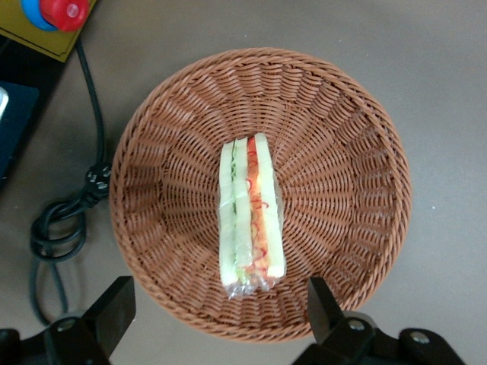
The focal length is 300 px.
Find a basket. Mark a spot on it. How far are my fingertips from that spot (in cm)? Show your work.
Where the fingertips would meet: at (223, 280), depth ≈ 16.3 cm
Basket: at (342, 152), depth ≈ 31.6 cm
Ahead = object depth - fingertip depth = 31.6 - 16.3 = 15.3 cm
Right of the fingertips ≈ 11.6 cm
Down from the fingertips ≈ -8.9 cm
Total distance = √(ahead² + right² + down²) = √(15.3² + 11.6² + (-8.9)²) = 21.2 cm
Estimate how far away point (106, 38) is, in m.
0.326
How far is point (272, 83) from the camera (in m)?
0.295
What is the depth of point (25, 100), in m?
0.287
